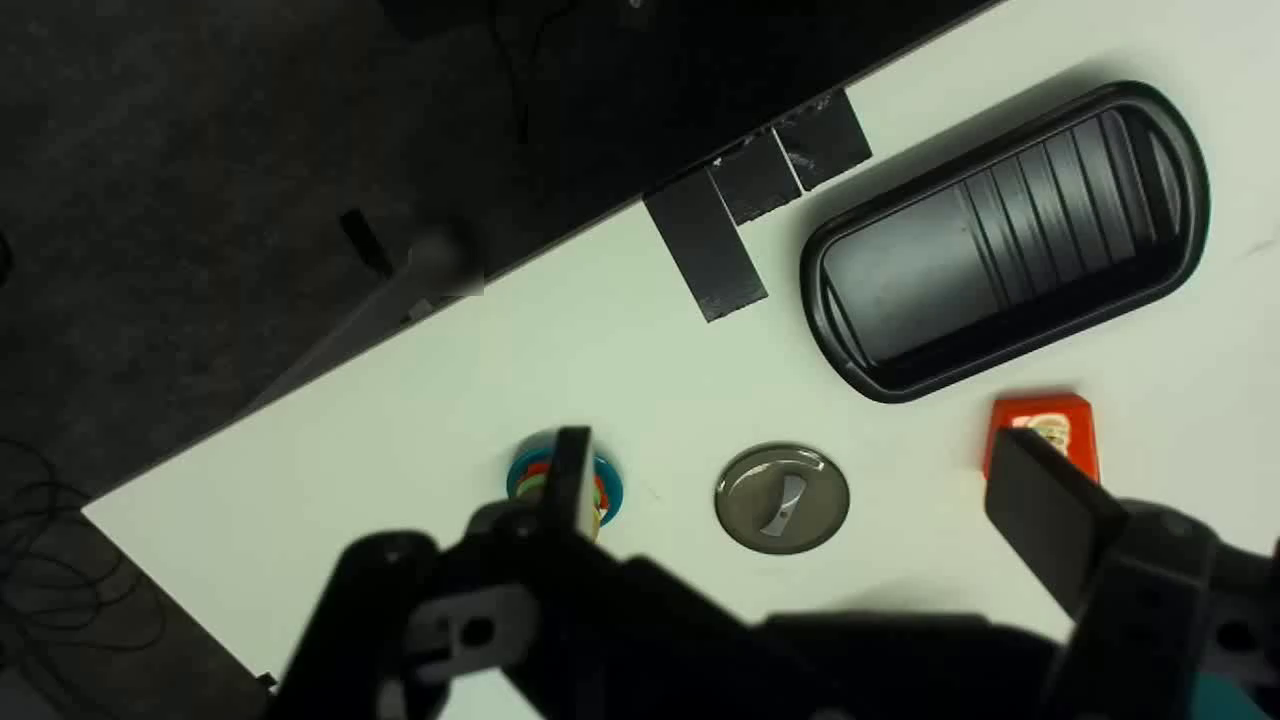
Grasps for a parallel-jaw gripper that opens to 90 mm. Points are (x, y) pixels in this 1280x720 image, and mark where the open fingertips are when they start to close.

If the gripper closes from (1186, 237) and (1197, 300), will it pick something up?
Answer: No

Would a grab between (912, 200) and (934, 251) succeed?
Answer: No

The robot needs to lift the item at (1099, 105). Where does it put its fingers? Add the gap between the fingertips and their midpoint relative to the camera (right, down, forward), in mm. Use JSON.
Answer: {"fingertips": [[902, 168], [942, 281]], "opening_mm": 88, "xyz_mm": [194, -95, 508]}

